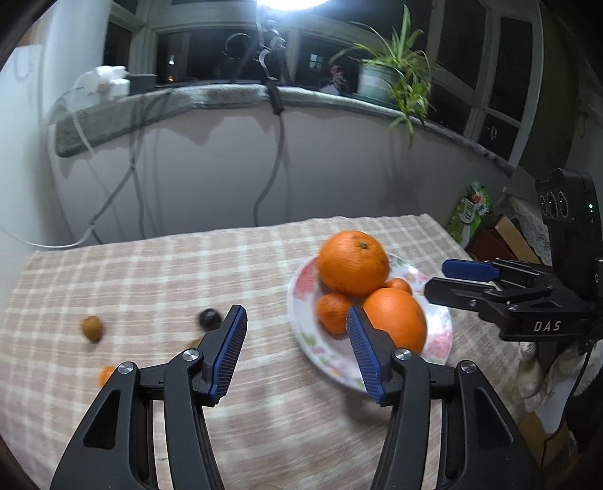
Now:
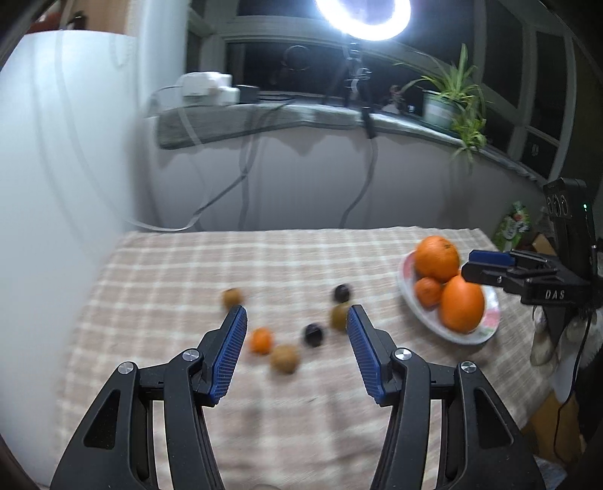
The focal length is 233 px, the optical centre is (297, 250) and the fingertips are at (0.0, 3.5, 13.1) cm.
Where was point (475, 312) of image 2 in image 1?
[414, 338]
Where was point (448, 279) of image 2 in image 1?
[366, 295]
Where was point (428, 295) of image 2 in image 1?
[333, 321]
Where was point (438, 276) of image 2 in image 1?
[349, 292]
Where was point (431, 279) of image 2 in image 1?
[339, 296]
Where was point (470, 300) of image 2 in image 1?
[405, 323]
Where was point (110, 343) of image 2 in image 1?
[12, 373]
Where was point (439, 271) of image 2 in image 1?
[350, 284]
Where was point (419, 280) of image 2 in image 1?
[323, 297]
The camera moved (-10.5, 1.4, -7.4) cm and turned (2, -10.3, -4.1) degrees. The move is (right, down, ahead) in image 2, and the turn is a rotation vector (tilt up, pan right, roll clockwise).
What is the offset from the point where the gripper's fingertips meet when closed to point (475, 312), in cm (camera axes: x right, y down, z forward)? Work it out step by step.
In image 1: (414, 338)
Lens distortion: large, but it mostly cancels out here
Without the rotation = (414, 338) rotated by (-2, 10.3, 4.1) degrees = (467, 369)
Shift in y = 369 − 312 = 57 px
Pixels from centre = 369 − 250 = 119 px
Depth = (focal length × move down − pixels from centre × move ahead) ÷ shift = (233 × 1.4 − 119 × (-7.4)) ÷ 57 = (326.2 − (-880.6)) ÷ 57 = 1206.8 ÷ 57 = 21.2 cm
Right of the camera ≈ 21.6 cm
Down from the camera ≈ 7.4 cm
Offset = (right, down, depth) − fingertips = (21.6, 7.4, 21.2) − (0.0, 3.5, 13.1) = (21.6, 3.9, 8.1) cm
Would closing now pinch that exact spot? no
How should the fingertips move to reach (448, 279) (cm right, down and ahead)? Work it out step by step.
In image 1: (366, 295)
Lens distortion: too large to triangulate
Estimated depth ≈ 26.2 cm
Right of the camera ≈ 20.2 cm
Down from the camera ≈ 3.8 cm
Offset = (right, down, depth) − fingertips = (20.2, 3.8, 26.2) − (0.0, 3.5, 13.1) = (20.2, 0.3, 13.1) cm
Would closing now pinch that exact spot? no
